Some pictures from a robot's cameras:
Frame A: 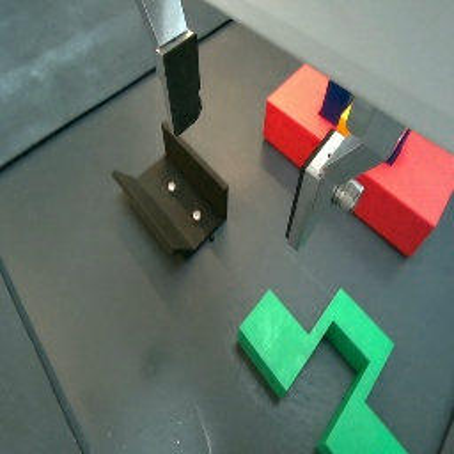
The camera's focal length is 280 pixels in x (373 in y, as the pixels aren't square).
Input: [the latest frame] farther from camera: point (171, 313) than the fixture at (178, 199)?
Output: Nope.
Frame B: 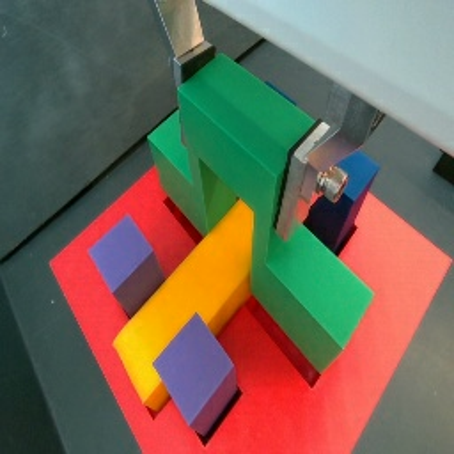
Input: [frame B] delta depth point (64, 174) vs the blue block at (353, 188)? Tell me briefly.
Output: 14.3 centimetres.
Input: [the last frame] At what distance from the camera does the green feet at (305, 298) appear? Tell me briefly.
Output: 14.9 centimetres or so.
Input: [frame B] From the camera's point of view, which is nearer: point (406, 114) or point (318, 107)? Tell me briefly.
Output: Point (406, 114).
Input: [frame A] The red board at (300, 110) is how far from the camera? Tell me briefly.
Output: The depth is 36.9 centimetres.
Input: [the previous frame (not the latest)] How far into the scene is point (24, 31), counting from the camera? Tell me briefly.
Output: I'd say 39.9 centimetres.
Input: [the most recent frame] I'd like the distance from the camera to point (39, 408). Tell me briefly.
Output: Depth: 23.1 centimetres.
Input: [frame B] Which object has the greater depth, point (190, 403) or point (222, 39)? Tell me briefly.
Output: That would be point (222, 39).
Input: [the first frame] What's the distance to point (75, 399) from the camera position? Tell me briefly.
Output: Maybe 26.5 centimetres.
